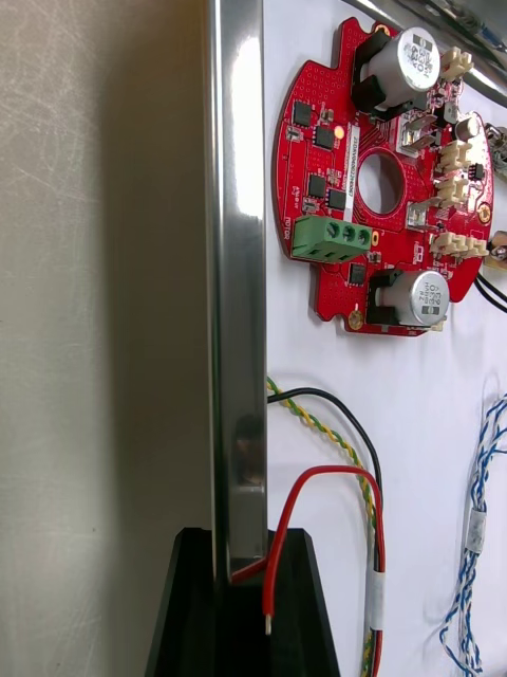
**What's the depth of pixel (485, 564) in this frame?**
22.4 cm.

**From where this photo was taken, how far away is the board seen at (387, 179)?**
15.9 cm.

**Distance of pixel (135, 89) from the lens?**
10.9 cm.

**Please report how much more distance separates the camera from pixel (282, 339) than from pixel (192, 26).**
3.5 cm.

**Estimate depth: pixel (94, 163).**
10.5 cm.

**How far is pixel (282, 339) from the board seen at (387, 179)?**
7.4 cm.

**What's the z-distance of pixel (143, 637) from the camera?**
12.6 cm.

